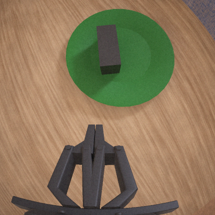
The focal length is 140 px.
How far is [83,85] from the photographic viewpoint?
22.2 centimetres

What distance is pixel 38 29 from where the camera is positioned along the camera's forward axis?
0.24 metres

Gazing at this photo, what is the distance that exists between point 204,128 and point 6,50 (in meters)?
0.46

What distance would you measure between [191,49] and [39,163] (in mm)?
380

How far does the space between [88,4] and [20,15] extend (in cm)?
17.5

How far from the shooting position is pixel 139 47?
234 millimetres

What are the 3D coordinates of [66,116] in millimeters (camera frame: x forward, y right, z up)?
(235, -72, -16)

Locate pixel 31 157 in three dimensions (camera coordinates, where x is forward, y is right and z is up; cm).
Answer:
(23.4, -14.7, -9.6)

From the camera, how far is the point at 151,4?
0.794ft

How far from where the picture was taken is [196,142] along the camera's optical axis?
8.94 inches

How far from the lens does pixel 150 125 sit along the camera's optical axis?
0.23 meters

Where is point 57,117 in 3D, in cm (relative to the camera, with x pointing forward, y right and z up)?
(23.6, -8.9, -1.9)

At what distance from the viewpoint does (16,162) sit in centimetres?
23.4

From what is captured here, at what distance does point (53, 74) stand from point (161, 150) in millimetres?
238

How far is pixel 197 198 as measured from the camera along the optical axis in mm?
220

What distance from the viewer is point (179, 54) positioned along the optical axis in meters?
0.23
